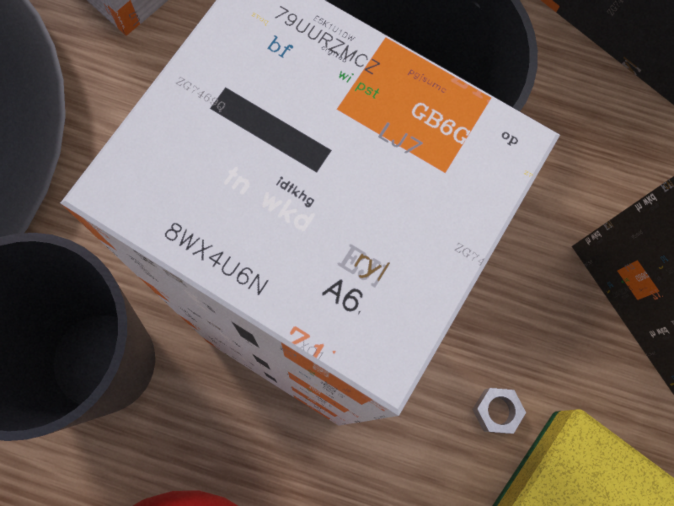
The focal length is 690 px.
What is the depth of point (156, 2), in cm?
36.2
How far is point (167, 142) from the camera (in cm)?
13.0
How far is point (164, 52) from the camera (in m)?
0.362
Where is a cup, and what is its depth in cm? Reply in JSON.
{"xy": [64, 338], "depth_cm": 31.9}
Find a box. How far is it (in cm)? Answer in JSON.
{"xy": [312, 198], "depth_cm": 12.8}
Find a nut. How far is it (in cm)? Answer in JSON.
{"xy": [512, 405], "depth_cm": 31.7}
